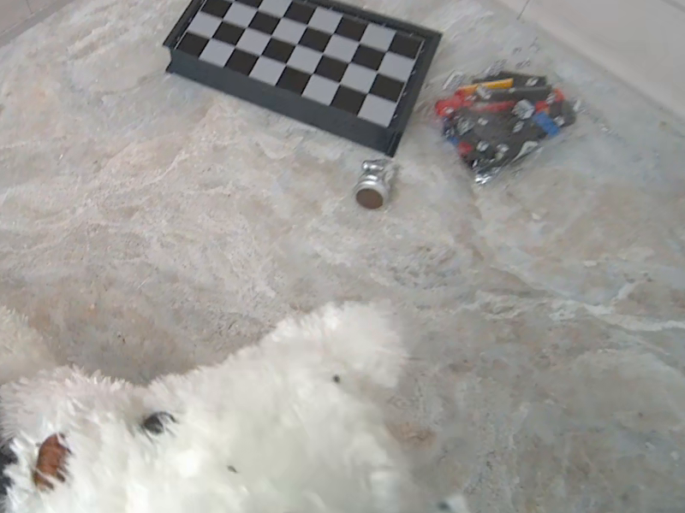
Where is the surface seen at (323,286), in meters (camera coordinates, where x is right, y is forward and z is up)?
(-0.023, 0.514, -0.025)

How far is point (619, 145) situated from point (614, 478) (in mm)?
287

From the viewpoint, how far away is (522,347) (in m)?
0.526

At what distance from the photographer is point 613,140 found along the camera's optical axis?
0.633m

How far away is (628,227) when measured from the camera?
1.947 feet

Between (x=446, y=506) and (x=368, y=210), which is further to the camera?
(x=368, y=210)

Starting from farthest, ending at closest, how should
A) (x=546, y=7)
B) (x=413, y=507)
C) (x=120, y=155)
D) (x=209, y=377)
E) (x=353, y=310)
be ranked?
1. (x=546, y=7)
2. (x=120, y=155)
3. (x=353, y=310)
4. (x=209, y=377)
5. (x=413, y=507)

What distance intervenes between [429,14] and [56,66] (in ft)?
1.356

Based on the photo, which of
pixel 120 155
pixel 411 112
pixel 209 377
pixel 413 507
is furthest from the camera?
pixel 411 112

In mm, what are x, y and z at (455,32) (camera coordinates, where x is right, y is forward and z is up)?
(110, 667, 225)

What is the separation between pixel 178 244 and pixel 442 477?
26.9cm

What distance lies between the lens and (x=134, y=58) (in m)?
0.583

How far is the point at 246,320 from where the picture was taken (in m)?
0.488

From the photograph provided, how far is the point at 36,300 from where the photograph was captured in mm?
457

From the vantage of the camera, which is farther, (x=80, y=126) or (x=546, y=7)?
(x=546, y=7)

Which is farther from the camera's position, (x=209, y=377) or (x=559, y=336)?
(x=559, y=336)

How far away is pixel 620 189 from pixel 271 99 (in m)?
0.322

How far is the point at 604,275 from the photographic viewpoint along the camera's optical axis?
0.569m

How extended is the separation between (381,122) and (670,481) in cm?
32.7

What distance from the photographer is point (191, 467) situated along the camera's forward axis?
0.452 feet

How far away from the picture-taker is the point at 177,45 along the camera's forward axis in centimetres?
55.3

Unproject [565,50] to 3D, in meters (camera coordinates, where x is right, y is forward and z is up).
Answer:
(0.215, 0.678, 0.202)

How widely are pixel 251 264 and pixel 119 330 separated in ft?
0.415
